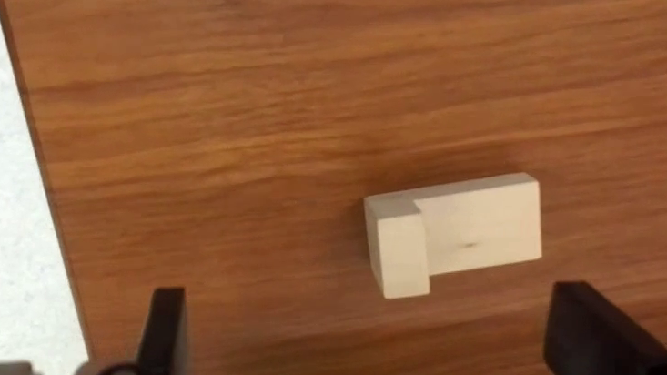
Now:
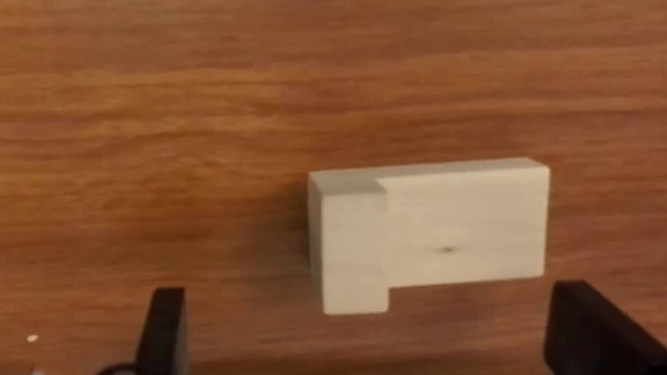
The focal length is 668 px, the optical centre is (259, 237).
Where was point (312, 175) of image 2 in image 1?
[367, 199]
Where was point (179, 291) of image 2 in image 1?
on the gripper
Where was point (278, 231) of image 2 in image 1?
[345, 241]
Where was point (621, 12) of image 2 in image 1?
[584, 63]
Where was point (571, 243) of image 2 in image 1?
[562, 230]
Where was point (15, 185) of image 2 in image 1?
[156, 224]
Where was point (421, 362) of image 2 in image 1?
[458, 327]
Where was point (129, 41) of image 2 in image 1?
[231, 119]
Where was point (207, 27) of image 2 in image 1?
[284, 104]
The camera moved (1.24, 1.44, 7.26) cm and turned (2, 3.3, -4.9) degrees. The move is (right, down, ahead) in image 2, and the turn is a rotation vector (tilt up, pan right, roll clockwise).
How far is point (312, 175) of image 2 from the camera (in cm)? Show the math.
Same point in image 1: (367, 199)
Lens distortion: small
With the camera's turn undone = (367, 199) rotated by (-2, -3.3, 4.9) degrees = (330, 230)
Parallax in y = 230 - 175 = 55 px
Pixels from centre = 230 - 237 = -7 px
Depth = (focal length * move down - pixels from centre * move ahead) / parallax = (668 * 1.44 - (-7) * 7.26) / 55 = (961.92 - (-50.82)) / 55 = 1012.74 / 55 = 18.4 cm
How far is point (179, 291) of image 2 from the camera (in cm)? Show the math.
Same point in image 1: it moves with the camera, so can't triangulate
Estimated depth ≈ 15.2 cm
